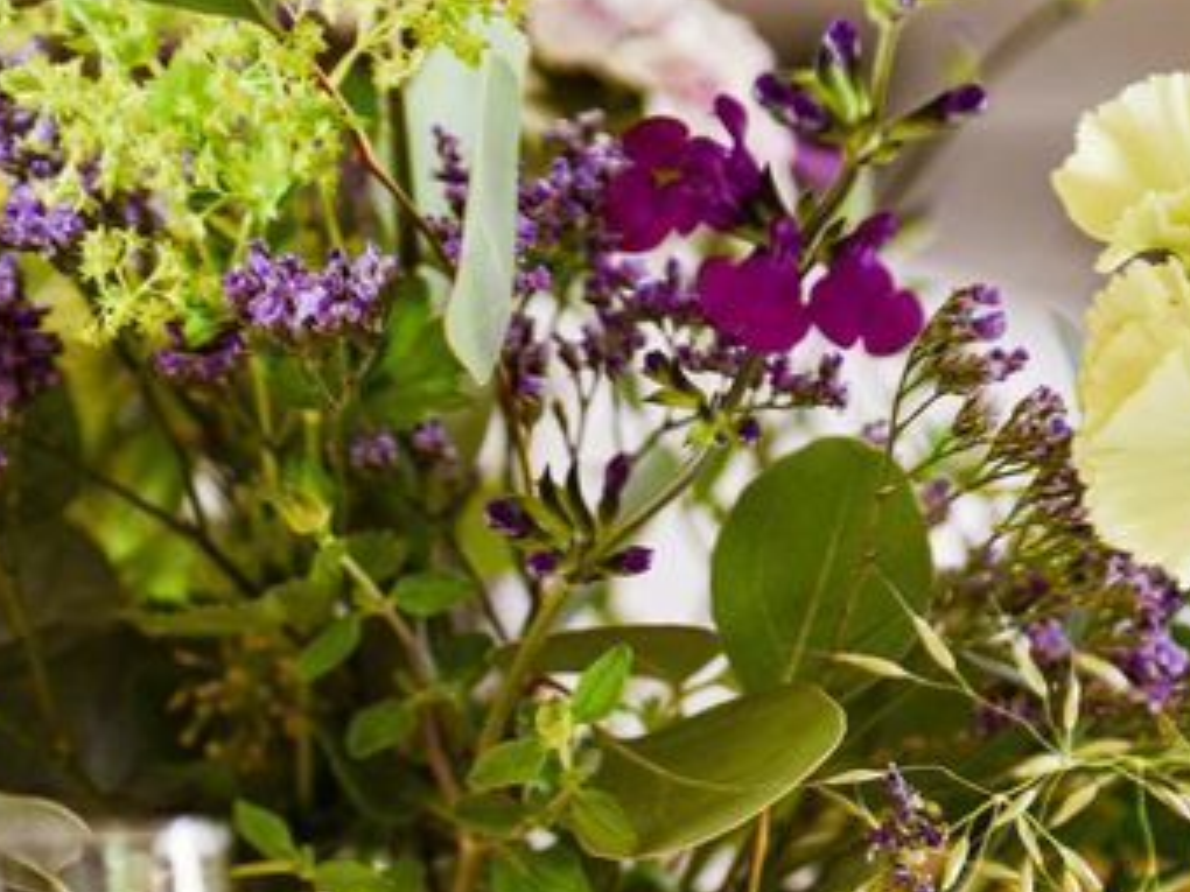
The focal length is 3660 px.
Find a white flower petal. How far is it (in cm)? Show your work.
Pixel: (1170, 470)
Endpoints: (1167, 351), (1181, 582)
Size in the image = sqrt((1181 - 1167)^2 + (582 - 351)^2) = 231 px
Real size ≈ 3.1 cm
Depth = focal length * real size / size in the image = 3660 * 3.1 / 231 = 49.1 cm
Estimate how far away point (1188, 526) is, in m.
0.489
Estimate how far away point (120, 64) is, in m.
0.516
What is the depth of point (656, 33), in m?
0.660
